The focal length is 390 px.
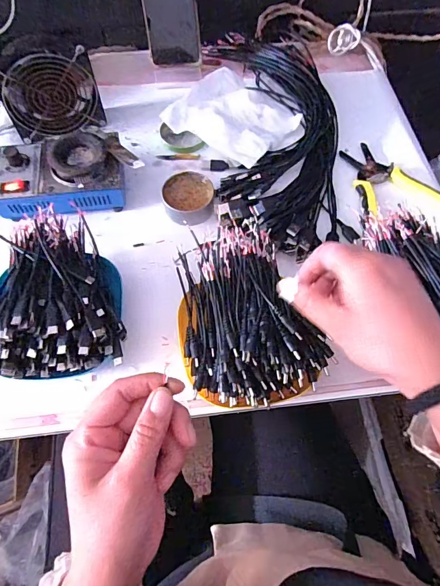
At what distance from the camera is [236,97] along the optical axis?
562 mm

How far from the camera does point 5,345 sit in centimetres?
35.2

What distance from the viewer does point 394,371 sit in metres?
0.26

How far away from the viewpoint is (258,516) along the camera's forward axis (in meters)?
0.42

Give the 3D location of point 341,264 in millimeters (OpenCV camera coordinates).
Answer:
(85, -20, 274)

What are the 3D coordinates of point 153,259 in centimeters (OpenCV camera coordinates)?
(-7.9, -4.0, 46.7)

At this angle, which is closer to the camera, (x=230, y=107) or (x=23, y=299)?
(x=23, y=299)

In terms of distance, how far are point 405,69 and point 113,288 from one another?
33.82 inches

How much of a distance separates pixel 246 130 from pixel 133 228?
203 mm

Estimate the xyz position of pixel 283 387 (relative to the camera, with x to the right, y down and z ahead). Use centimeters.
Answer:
(6.1, 9.0, 37.3)

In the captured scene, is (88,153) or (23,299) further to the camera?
(88,153)

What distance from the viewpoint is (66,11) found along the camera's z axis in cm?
57.7

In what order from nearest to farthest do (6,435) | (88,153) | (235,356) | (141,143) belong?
(235,356) → (6,435) → (88,153) → (141,143)

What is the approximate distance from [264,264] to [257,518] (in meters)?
0.27

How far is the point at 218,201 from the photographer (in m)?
0.49

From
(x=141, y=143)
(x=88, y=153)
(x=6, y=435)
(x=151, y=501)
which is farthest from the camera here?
(x=141, y=143)

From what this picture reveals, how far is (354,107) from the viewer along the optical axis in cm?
58.8

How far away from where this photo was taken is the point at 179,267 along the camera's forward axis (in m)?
0.43

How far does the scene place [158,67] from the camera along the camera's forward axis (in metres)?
0.61

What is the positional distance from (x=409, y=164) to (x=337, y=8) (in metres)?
0.29

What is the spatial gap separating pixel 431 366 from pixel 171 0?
59.1 cm

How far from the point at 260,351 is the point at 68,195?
29.3 cm

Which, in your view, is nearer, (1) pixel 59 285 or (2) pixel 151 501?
(2) pixel 151 501
